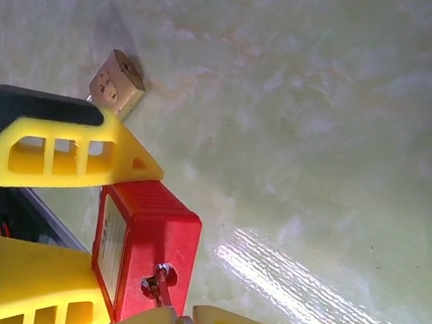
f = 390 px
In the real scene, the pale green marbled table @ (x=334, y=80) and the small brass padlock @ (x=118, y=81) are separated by 0.158 m, point to point.
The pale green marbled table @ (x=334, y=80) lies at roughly 0.214 m from the camera.
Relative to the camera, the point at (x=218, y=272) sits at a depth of 0.243 m.
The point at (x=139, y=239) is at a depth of 0.102 m.
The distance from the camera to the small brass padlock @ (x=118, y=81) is 0.293 m.
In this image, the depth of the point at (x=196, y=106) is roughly 0.267 m.
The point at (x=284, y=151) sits 0.226 m from the camera.
